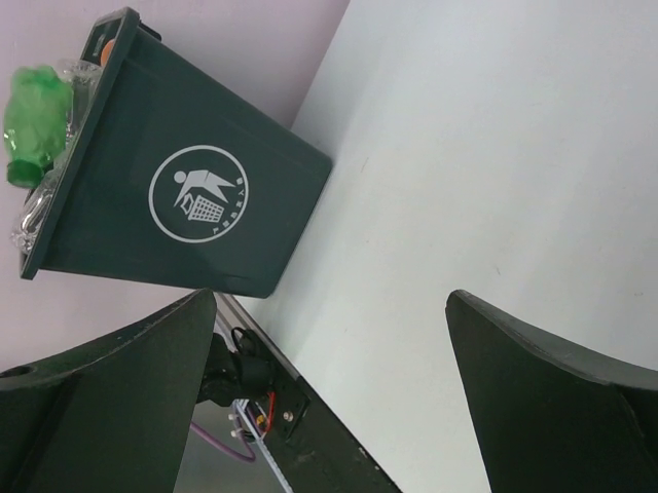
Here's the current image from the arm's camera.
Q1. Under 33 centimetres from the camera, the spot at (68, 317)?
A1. No

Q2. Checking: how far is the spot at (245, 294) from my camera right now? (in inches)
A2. About 25.0 inches

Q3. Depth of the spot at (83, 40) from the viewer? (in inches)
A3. About 23.4 inches

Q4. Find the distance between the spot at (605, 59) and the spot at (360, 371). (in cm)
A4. About 42.8 centimetres

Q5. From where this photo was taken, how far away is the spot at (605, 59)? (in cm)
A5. About 39.1 centimetres

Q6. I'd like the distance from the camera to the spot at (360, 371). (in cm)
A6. About 50.4 centimetres

